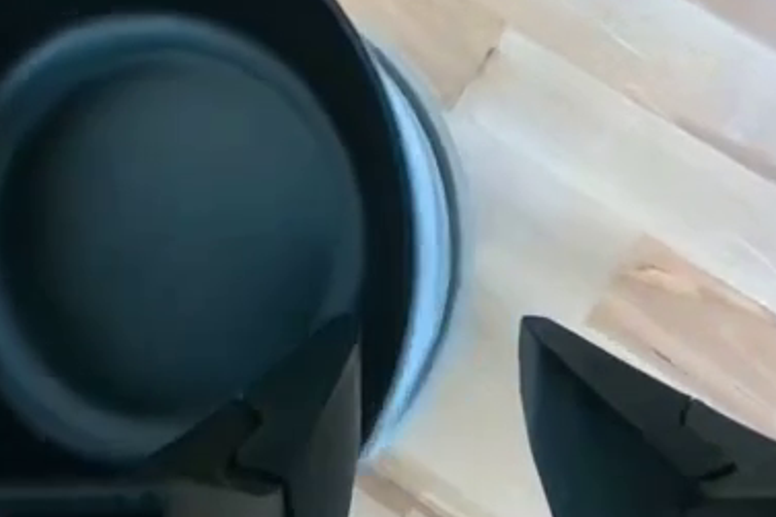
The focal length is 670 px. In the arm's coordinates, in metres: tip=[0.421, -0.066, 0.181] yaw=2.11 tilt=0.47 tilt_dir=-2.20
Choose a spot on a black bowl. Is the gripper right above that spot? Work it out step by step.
Black bowl: at (48, 182)
Where the gripper would land: (487, 307)
Error right in the picture ≈ -0.133 m
Error up in the picture ≈ 0.042 m
Picture right, in the arm's axes = (cos(yaw), sin(yaw)) = (cos(2.11), sin(2.11)) = (-0.513, 0.858)
Picture up, in the arm's axes = (-sin(yaw), cos(yaw)) = (-0.858, -0.513)
Move = error right × picture right + error up × picture up = -0.133 × (-0.513, 0.858) + 0.042 × (-0.858, -0.513) = (0.032, -0.136) m
Goal = tip + move = (0.421, -0.066) + (0.032, -0.136) = (0.453, -0.202) m
Length of the move = √(0.032² + (-0.136)²) = 0.140 m
Lined up (within 0.02 m)? 0.140 ≥ 0.02, so no
